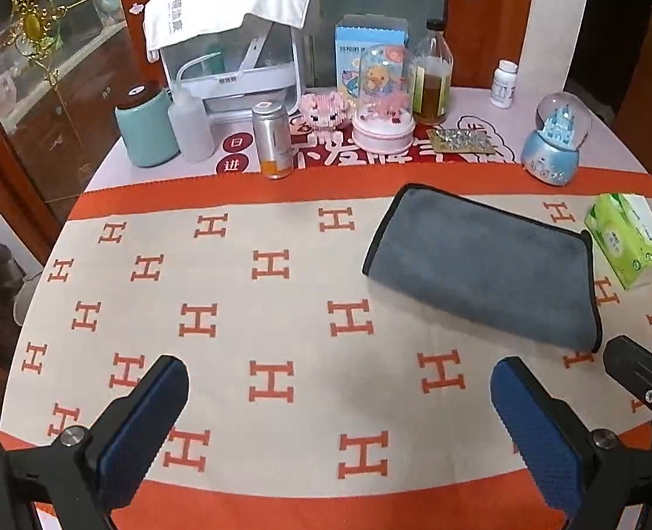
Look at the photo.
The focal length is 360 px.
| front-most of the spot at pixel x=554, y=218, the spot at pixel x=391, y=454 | the spot at pixel x=391, y=454 |
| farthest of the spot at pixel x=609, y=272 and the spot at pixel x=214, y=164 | the spot at pixel x=214, y=164 |
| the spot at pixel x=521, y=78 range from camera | 70.9 cm |
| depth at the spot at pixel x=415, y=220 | 45.8 cm |
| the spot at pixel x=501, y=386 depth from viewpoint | 10.1 cm |
